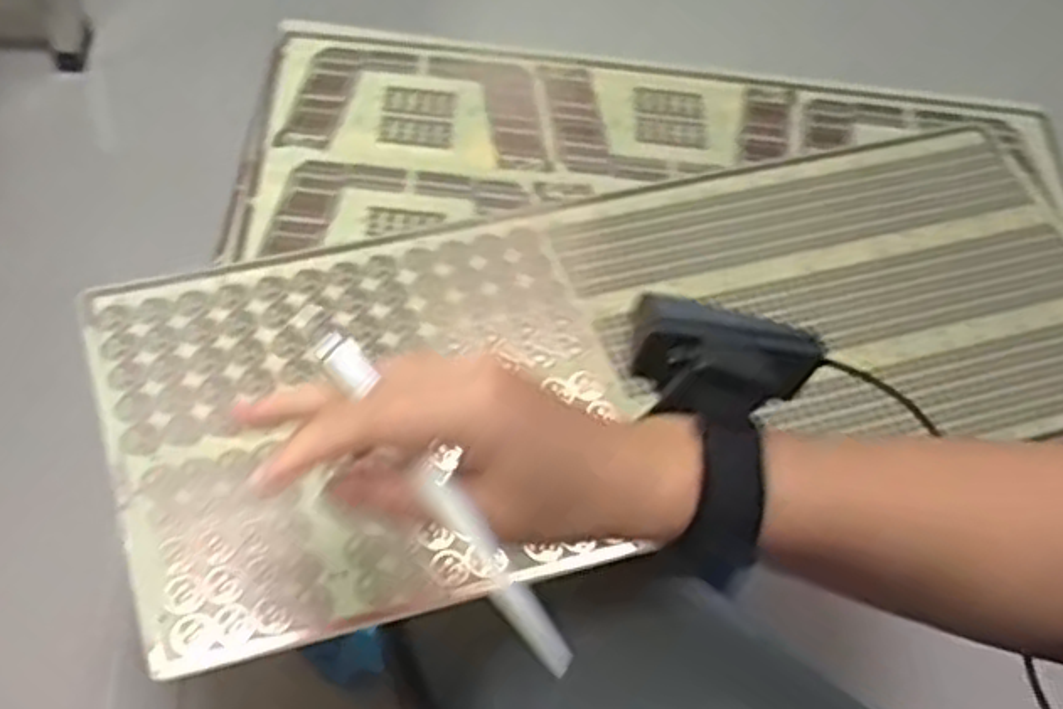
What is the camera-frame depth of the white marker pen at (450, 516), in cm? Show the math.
Edge pixels: (327, 337), (566, 674)
Physical size across the line of sight ≈ 14.4 cm
Size in the image = √((566 − 327)² + (674 − 337)²) = 413 px
Focal length ≈ 1020 px
Depth = focal length × physical size / size in the image = 1020 × 14.4 / 413 = 35.6 cm
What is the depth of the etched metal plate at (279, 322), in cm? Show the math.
Edge pixels: (110, 490), (620, 393)
Physical size across the line of sight ≈ 27.5 cm
Size in the image = √((620 − 110)² + (490 − 393)²) = 519 px
Depth = focal length × physical size / size in the image = 1020 × 27.5 / 519 = 54.0 cm
